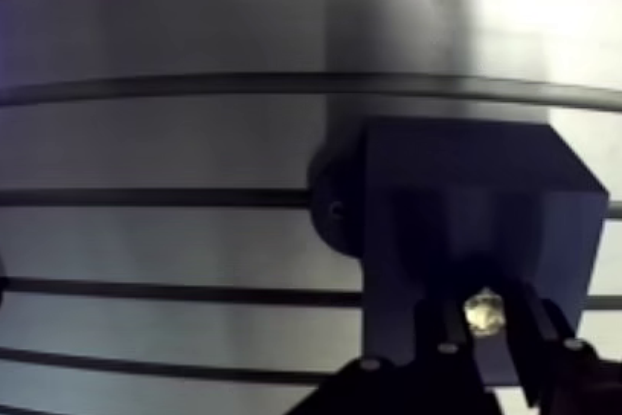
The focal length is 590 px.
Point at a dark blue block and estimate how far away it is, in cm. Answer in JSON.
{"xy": [484, 196], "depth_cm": 17.0}
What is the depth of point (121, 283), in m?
0.27
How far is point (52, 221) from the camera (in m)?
0.25
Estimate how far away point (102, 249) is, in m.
0.26
